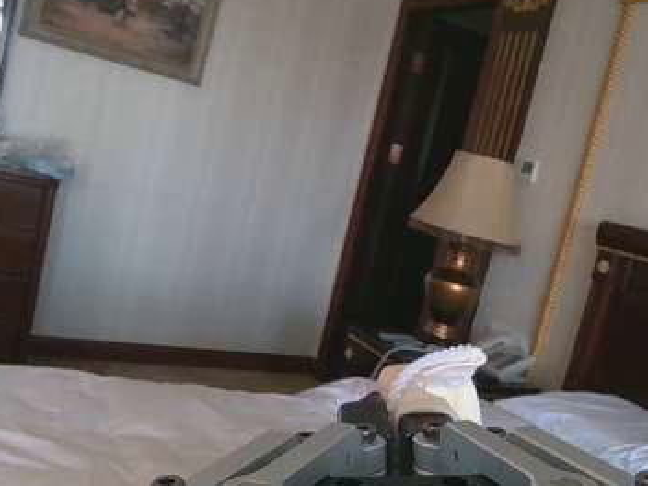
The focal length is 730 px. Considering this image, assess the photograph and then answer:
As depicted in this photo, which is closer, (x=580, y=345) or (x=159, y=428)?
(x=159, y=428)

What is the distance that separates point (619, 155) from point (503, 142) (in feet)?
1.96

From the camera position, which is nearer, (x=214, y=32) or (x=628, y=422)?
(x=628, y=422)

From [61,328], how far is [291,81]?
163.9cm

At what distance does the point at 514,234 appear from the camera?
8.609 ft

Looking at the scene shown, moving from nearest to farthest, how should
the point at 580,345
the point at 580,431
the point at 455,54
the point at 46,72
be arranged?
the point at 580,431, the point at 580,345, the point at 46,72, the point at 455,54

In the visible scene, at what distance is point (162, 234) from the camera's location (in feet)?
11.67

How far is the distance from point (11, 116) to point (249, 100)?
108.8 centimetres

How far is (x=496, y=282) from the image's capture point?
2875 millimetres

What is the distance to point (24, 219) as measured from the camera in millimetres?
2820

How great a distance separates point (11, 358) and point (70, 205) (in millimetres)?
765

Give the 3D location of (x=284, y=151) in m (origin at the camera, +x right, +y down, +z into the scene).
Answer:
(-0.200, -0.470, 3.753)

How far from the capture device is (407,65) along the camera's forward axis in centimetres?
379.9

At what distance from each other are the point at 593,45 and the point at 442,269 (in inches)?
39.12

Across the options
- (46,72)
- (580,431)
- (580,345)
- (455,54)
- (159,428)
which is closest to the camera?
(159,428)

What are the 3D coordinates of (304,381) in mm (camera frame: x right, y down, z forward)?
(-99, 736, 3852)

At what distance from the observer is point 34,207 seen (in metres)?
2.83

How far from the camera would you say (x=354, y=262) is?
3.86 metres

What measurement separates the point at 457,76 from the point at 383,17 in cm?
50.8

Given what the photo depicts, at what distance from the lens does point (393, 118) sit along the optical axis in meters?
3.83

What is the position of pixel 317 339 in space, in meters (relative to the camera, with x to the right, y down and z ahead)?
(-0.032, 0.538, 4.053)

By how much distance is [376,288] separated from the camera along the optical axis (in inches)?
150.51

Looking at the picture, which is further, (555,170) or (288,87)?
(288,87)
